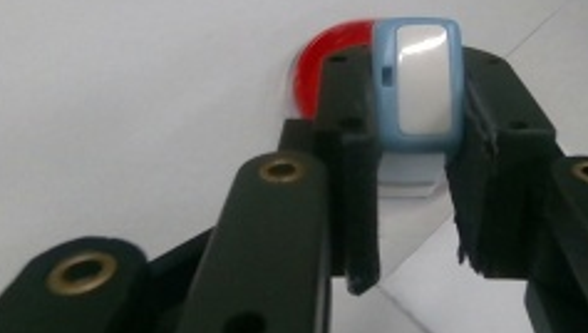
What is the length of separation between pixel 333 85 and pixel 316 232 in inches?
1.58

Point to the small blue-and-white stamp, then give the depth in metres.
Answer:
(415, 80), 0.099 metres

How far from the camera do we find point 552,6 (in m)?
0.273

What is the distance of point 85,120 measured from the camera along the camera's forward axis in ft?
0.686

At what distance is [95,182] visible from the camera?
197 mm

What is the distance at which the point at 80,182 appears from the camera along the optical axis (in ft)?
0.644

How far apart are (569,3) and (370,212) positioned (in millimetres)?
252

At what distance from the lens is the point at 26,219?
0.617 ft

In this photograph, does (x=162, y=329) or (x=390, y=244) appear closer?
(x=162, y=329)

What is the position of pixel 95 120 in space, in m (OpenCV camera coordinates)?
(-0.072, -0.017, 0.209)

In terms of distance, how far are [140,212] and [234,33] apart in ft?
0.296

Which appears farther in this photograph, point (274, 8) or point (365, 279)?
point (274, 8)

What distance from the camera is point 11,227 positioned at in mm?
186

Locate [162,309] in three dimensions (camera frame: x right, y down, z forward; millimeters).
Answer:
(-17, 19, 74)

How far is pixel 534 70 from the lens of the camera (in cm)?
24.7

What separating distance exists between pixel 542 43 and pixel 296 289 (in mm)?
246

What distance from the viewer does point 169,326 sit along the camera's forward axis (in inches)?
2.84

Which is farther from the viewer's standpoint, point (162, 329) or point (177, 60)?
point (177, 60)
